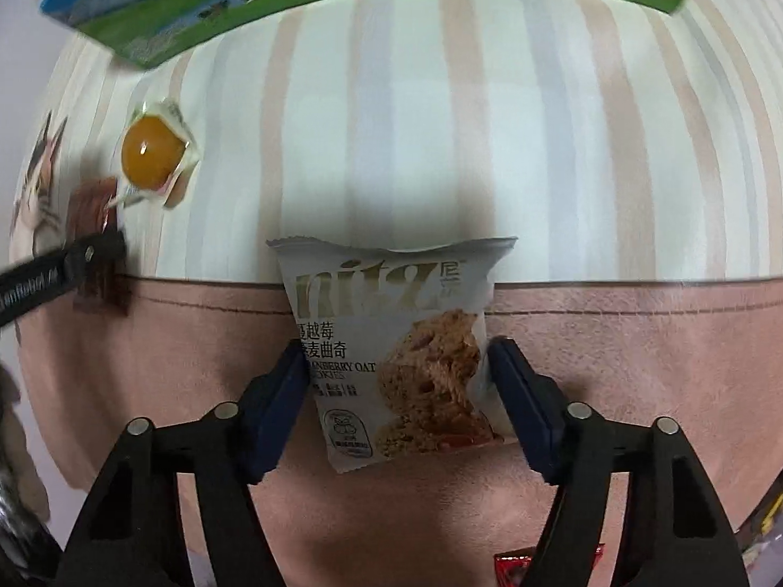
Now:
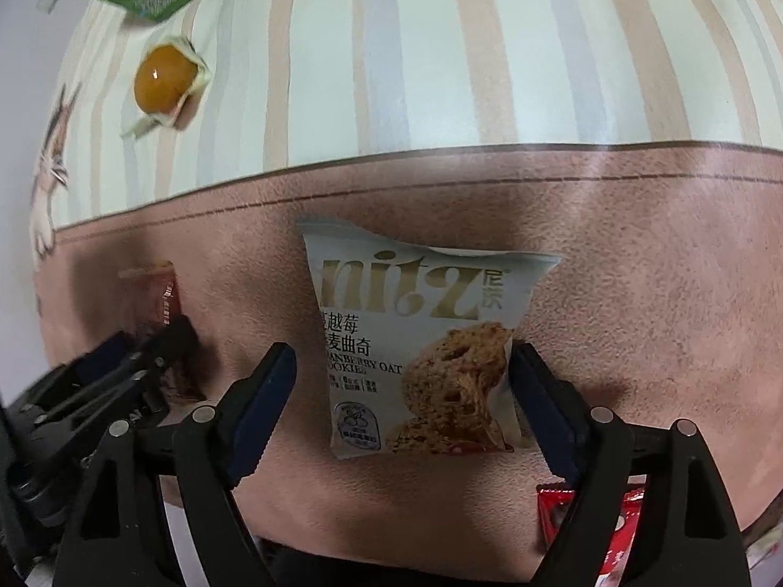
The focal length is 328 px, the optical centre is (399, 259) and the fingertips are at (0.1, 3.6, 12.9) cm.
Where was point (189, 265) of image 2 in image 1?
[177, 342]
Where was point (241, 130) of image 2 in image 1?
[229, 226]
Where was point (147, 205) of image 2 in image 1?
[136, 278]
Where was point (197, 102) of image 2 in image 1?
[186, 182]
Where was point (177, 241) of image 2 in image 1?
[165, 319]
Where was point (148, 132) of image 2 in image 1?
[137, 203]
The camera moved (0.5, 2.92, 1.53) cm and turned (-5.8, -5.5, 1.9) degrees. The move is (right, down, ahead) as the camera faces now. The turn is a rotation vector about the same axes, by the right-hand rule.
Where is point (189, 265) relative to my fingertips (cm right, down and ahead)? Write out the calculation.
Same point in image 1: (177, 342)
Lens distortion: too large to triangulate
Depth by eye ≈ 13.7 cm
Right of the camera ≈ -10.3 cm
Down from the camera ≈ 0.3 cm
Offset = (right, down, depth) − fingertips = (-10.3, 0.3, 13.7) − (0.1, 3.6, 12.9) = (-10.4, -3.3, 0.8) cm
Between the fingers? no
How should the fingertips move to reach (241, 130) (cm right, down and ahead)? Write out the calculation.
Same point in image 1: (229, 226)
Lens distortion: too large to triangulate
Depth by eye ≈ 12.0 cm
Right of the camera ≈ -6.8 cm
Down from the camera ≈ -5.5 cm
Offset = (right, down, depth) − fingertips = (-6.8, -5.5, 12.0) − (0.1, 3.6, 12.9) = (-6.9, -9.1, -0.9) cm
Between the fingers? no
